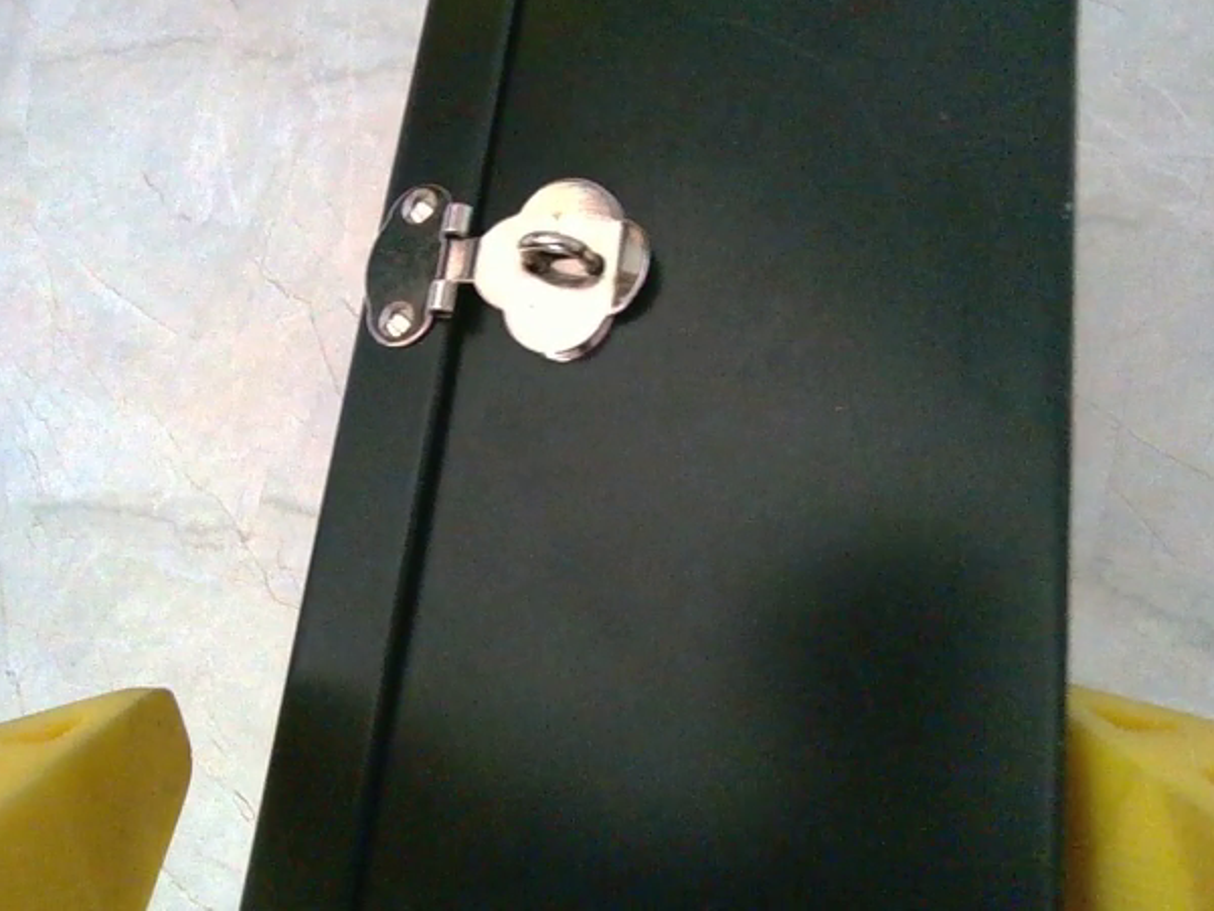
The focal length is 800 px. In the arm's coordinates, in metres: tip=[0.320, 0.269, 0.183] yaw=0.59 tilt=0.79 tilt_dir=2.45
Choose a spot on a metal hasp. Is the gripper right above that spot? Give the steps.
Metal hasp: pixel (563, 264)
Spot straight below the gripper: (582, 727)
Error right in the image ≈ 0.002 m
Error up in the image ≈ 0.054 m
Image right, in the arm's axes = (cos(yaw), sin(yaw)) = (cos(0.59), sin(0.59)) = (0.831, 0.556)
Image up, in the arm's axes = (-sin(yaw), cos(yaw)) = (-0.556, 0.831)
Move = error right × image right + error up × image up = 0.002 × (0.831, 0.556) + 0.054 × (-0.556, 0.831) = (-0.028, 0.046) m
Target = tip + move = (0.320, 0.269) + (-0.028, 0.046) = (0.292, 0.315) m
Distance to move = √((-0.028)² + 0.046²) = 0.054 m
Lined up (within 0.02 m)? 0.054 ≥ 0.02, so no
